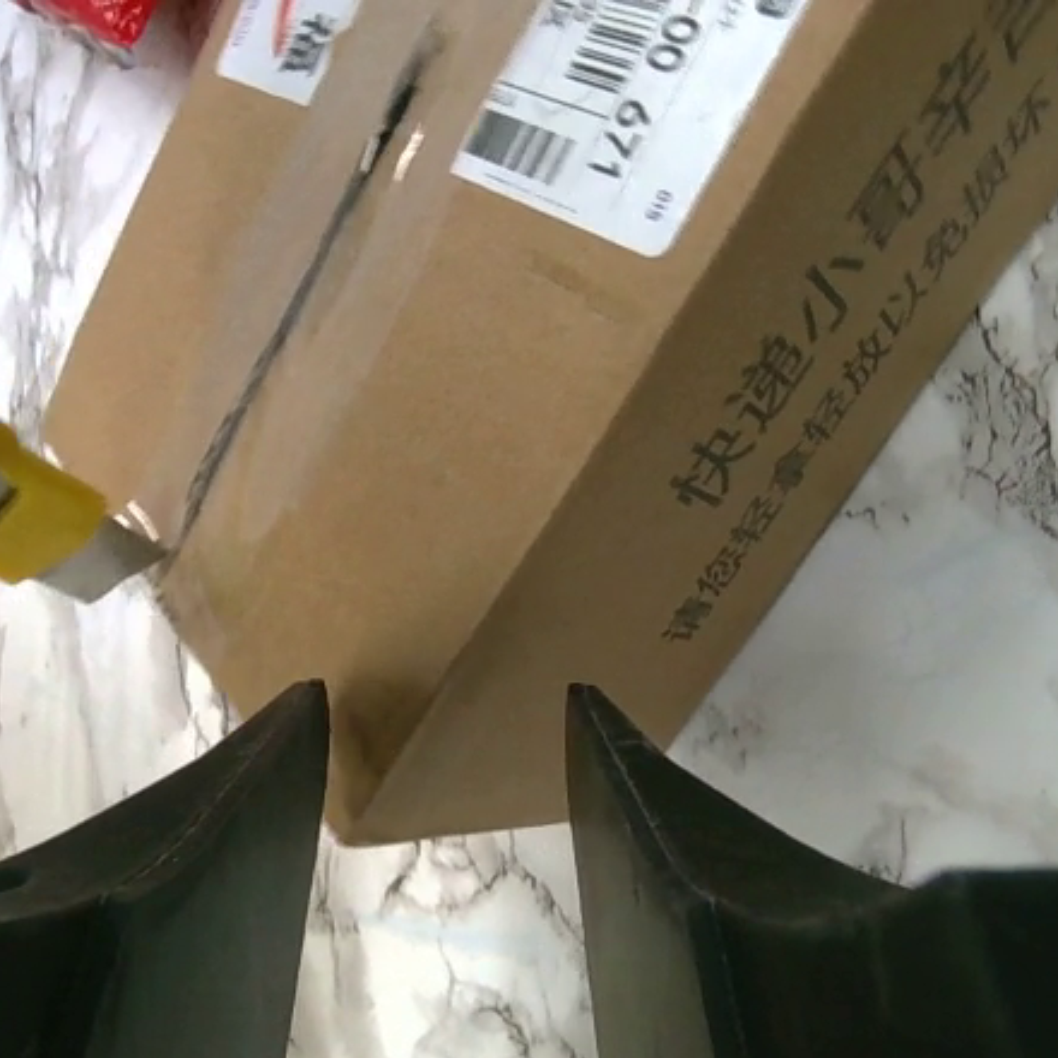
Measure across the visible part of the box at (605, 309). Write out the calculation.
Real span ≈ 13.0 cm
Endpoints: (315, 106), (853, 483)
Span in pixels = √((853 − 315)² + (483 − 106)²) = 657 px
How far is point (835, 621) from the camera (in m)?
0.202
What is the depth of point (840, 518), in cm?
20.4
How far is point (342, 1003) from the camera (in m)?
0.271
